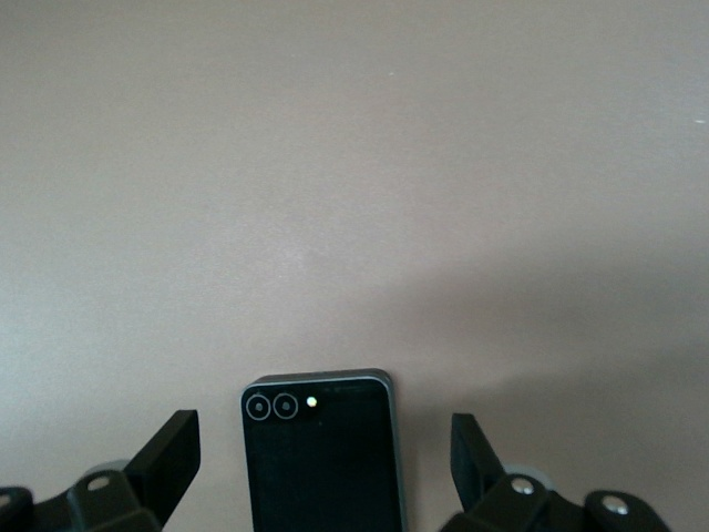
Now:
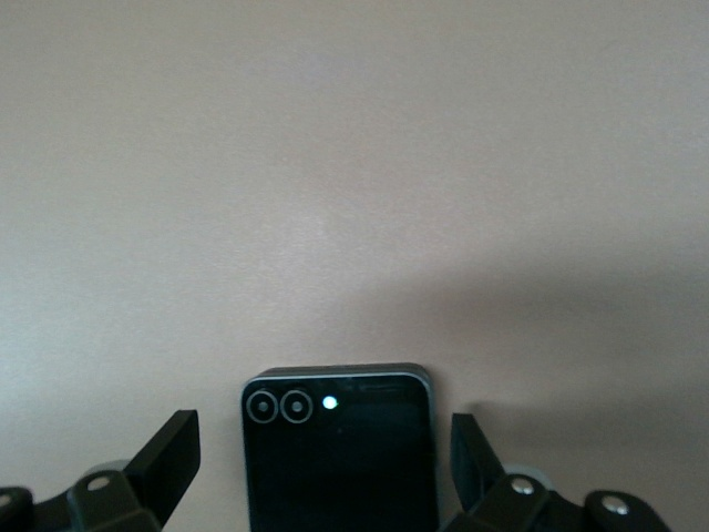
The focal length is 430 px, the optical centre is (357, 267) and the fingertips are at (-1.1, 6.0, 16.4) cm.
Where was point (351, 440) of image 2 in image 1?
[329, 431]
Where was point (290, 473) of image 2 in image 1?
[282, 459]
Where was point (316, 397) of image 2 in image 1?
[300, 398]
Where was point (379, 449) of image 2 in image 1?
[351, 438]
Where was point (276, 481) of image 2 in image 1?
[271, 466]
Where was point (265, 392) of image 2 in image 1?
[260, 395]
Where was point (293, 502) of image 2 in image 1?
[285, 483]
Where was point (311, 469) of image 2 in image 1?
[299, 455]
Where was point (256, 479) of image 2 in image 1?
[254, 465]
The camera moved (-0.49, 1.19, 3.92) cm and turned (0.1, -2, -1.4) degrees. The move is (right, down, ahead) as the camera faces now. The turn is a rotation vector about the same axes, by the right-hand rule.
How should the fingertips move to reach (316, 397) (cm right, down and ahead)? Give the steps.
Same point in image 1: (300, 398)
Lens distortion: small
Corrected for the turn = (300, 398) rotated by (-0.1, 2, 1.4) degrees = (312, 397)
Parallax in x = 312 - 316 = -4 px, too small to triangulate
Estimated depth ≈ 15.7 cm
Right of the camera = (x - centre x) · depth / focal length = (316 - 357) · 15.7 / 430 = -1.5 cm
Down from the camera = (y - centre y) · depth / focal length = (397 - 267) · 15.7 / 430 = 4.7 cm
Offset = (right, down, depth) - fingertips = (-1.5, 4.7, 15.7) - (-1.1, 6.0, 16.4) = (-0.4, -1.3, -0.7) cm
Between the fingers? maybe
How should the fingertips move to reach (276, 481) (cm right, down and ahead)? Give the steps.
Same point in image 1: (271, 466)
Lens distortion: small
Corrected for the turn = (271, 466) rotated by (-0.1, 2, 1.4) degrees = (282, 464)
Parallax in y = 464 - 481 = -17 px
Pixels from centre = 464 - 267 = 197 px
Depth = (focal length · move down - pixels from centre · move ahead) / parallax = (430 · 1.19 - 197 · 3.92) / (-17) = (511.7 - 772.24) / (-17) = -260.54 / (-17) = 15.3 cm
Right of the camera = (x - centre x) · depth / focal length = (276 - 357) · 15.3 / 430 = -2.9 cm
Down from the camera = (y - centre y) · depth / focal length = (481 - 267) · 15.3 / 430 = 7.6 cm
Offset = (right, down, depth) - fingertips = (-2.9, 7.6, 15.3) - (-1.1, 6.0, 16.4) = (-1.8, 1.6, -1.1) cm
Between the fingers? maybe
